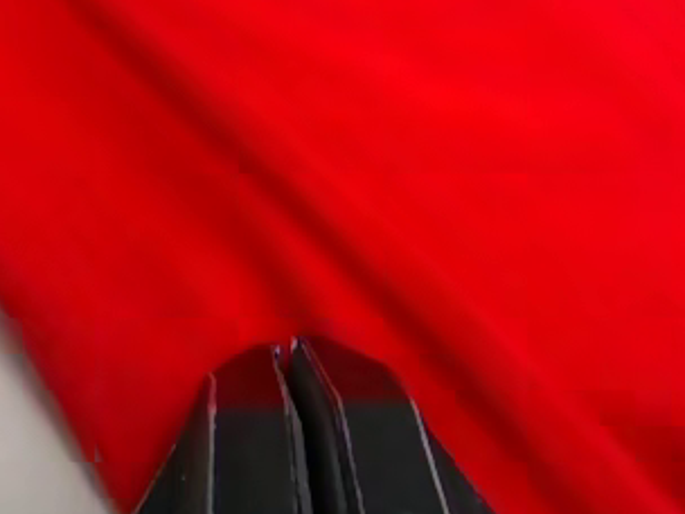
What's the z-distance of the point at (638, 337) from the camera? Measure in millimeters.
109 mm

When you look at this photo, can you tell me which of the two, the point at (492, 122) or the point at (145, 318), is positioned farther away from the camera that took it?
the point at (492, 122)

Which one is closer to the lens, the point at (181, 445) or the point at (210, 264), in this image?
the point at (181, 445)

